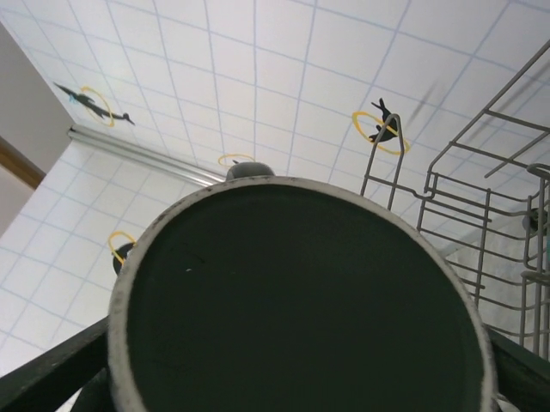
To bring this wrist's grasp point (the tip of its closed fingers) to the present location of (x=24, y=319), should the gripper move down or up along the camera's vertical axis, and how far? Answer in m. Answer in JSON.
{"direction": "down", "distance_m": 0.203}

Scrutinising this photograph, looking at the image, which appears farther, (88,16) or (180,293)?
(88,16)

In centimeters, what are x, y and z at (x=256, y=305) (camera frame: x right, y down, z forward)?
(-0.5, 2.4, 8.2)

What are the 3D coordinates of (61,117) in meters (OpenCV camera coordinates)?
(-1.290, -0.532, 1.979)

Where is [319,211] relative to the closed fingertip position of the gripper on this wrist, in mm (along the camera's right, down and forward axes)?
(10, -33, 2)

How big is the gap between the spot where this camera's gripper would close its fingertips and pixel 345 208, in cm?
3.8

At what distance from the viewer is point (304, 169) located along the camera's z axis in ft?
2.21

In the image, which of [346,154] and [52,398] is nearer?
[52,398]

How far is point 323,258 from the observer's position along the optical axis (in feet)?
0.30

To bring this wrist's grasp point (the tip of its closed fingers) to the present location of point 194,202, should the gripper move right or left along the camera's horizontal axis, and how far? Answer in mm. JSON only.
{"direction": "left", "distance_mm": 24}

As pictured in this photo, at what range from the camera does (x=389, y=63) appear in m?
0.40

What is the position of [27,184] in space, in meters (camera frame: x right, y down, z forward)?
(-1.553, -0.134, 2.062)

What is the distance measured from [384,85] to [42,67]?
2.241 feet

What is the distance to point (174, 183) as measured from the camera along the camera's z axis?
0.84 metres

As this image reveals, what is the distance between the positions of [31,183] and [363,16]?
2.36 m

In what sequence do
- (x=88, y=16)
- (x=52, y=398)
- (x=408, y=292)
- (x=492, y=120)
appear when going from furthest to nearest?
(x=88, y=16), (x=492, y=120), (x=408, y=292), (x=52, y=398)

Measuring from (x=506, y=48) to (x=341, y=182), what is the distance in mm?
366

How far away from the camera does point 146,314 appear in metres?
0.07

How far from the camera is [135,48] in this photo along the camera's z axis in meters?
0.54

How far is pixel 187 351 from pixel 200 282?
0.052ft

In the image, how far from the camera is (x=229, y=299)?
8.2 cm

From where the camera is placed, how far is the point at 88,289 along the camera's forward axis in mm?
729

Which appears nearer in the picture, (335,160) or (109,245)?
(335,160)

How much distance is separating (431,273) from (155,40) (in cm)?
54.7

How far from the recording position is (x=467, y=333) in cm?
7.9

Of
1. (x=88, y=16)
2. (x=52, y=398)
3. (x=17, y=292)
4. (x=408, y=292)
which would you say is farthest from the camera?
(x=17, y=292)

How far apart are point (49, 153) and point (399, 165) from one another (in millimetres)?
2280
